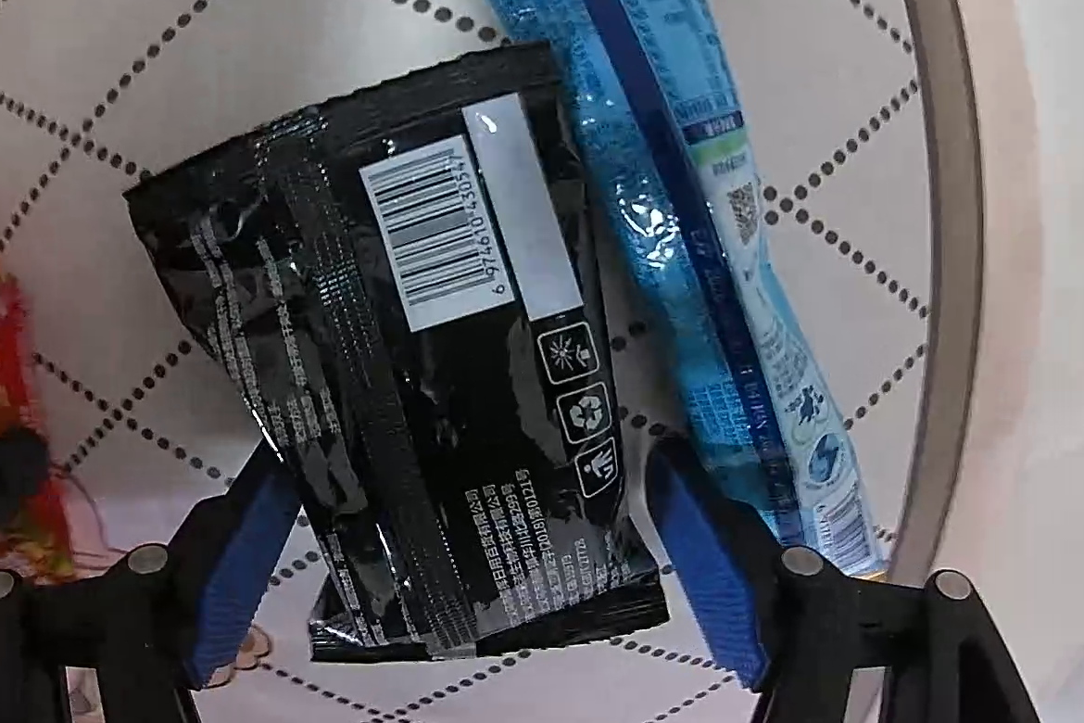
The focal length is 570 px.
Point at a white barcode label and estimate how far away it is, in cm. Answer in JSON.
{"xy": [427, 197], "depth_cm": 8.0}
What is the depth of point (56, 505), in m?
0.111
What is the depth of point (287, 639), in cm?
11.8
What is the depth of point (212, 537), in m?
0.075
